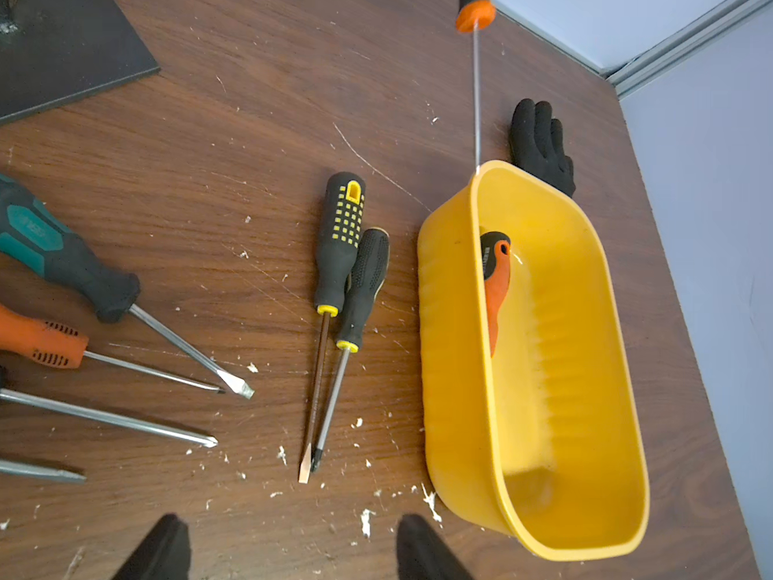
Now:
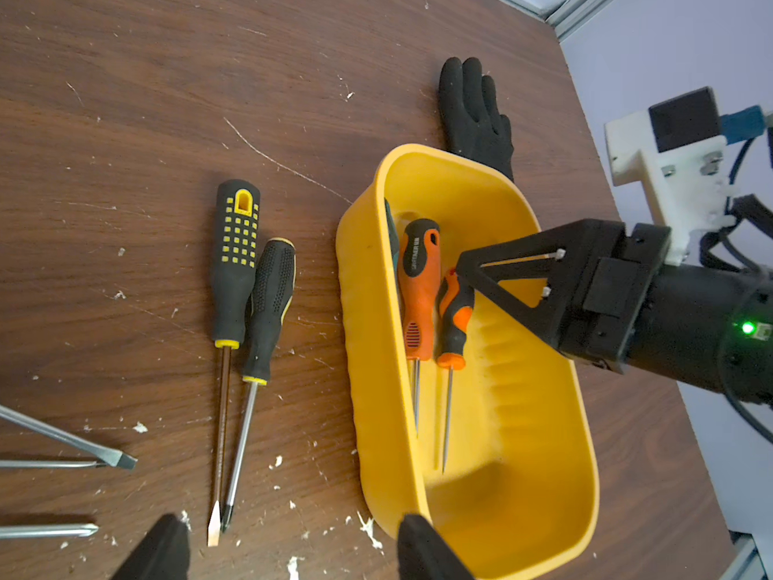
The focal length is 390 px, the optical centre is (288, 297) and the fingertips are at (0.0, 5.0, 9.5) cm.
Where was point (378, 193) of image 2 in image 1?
[472, 196]
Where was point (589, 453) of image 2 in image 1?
[641, 465]
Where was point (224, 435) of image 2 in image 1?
[318, 389]
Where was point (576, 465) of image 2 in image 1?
[627, 475]
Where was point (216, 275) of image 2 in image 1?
[325, 250]
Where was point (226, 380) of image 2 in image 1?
[324, 342]
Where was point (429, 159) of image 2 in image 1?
[513, 177]
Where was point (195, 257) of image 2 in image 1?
[303, 234]
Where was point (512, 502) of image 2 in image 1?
[561, 503]
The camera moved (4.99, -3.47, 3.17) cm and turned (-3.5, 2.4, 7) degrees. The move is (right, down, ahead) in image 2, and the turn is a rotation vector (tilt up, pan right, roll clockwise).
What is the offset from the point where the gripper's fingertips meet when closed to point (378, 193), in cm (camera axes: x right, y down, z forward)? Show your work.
In image 1: (472, 196)
Lens distortion: small
Corrected for the turn = (472, 196) rotated by (3.5, -2.4, -7) degrees = (441, 151)
Parallax in x = 441 − 378 = 63 px
Pixels from centre = 441 − 288 = 153 px
Depth = (focal length × move right − pixels from centre × move ahead) ÷ parallax = (390 × 4.99 − 153 × 3.17) ÷ 63 = (1946.1 − 485.01) ÷ 63 = 1461.09 ÷ 63 = 23.2 cm
Right of the camera ≈ 5.3 cm
Down from the camera ≈ -5.8 cm
Offset = (right, down, depth) − fingertips = (5.3, -5.8, 23.2) − (0.0, 5.0, 9.5) = (5.3, -10.8, 13.7) cm
Would closing now pinch that exact spot? no
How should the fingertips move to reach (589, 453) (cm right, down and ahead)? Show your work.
In image 1: (641, 465)
Lens distortion: small
Corrected for the turn = (641, 465) rotated by (3.5, -2.4, -7) degrees = (621, 392)
Parallax in y = 392 − 453 = -61 px
Pixels from centre = 392 − 297 = 95 px
Depth = (focal length × move down − pixels from centre × move ahead) ÷ parallax = (390 × (-3.47) − 95 × 3.17) ÷ (-61) = (-1353.3 − 301.15) ÷ (-61) = -1654.45 ÷ (-61) = 27.1 cm
Right of the camera ≈ 21.0 cm
Down from the camera ≈ 10.0 cm
Offset = (right, down, depth) − fingertips = (21.0, 10.0, 27.1) − (0.0, 5.0, 9.5) = (21.0, 5.0, 17.6) cm
Would closing now pinch that exact spot? no
